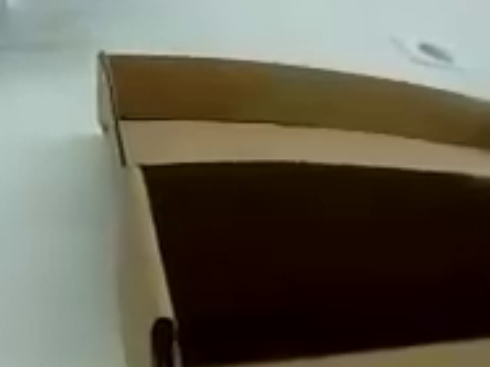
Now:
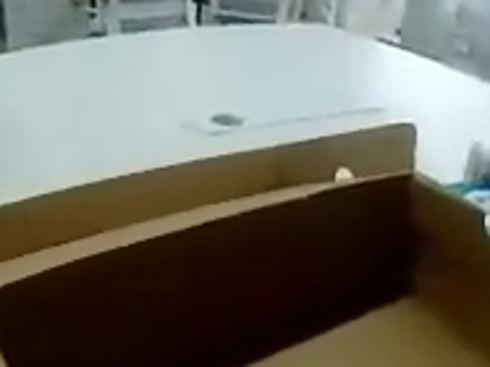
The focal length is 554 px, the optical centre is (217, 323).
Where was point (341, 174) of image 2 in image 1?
out of view
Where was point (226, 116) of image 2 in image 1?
[434, 47]
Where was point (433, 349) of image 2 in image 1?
out of view
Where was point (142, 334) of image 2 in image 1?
[317, 272]
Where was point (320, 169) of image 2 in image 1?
out of view
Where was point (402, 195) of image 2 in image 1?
out of view
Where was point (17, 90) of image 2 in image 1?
out of view
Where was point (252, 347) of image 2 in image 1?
[421, 324]
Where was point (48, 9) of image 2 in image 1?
out of view
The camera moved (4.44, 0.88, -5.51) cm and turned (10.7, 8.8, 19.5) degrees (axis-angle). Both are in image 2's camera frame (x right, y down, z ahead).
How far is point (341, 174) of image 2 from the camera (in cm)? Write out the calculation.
In image 1: out of view, so can't triangulate
Depth ≈ 41.6 cm
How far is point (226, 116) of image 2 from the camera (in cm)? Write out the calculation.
In image 1: (434, 47)
Lens distortion: too large to triangulate
Depth ≈ 65.7 cm
